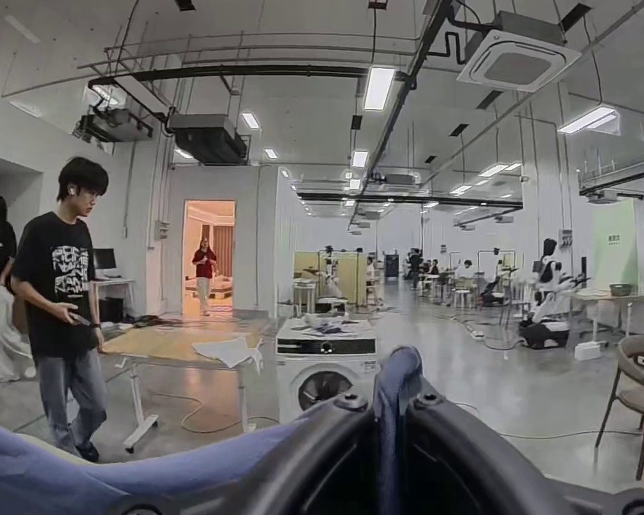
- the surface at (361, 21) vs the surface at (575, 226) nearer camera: surface at (361, 21)
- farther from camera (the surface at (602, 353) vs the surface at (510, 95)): surface at (510, 95)
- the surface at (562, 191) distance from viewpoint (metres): 6.1
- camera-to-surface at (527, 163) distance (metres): 6.5
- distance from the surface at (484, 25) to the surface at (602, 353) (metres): 4.2
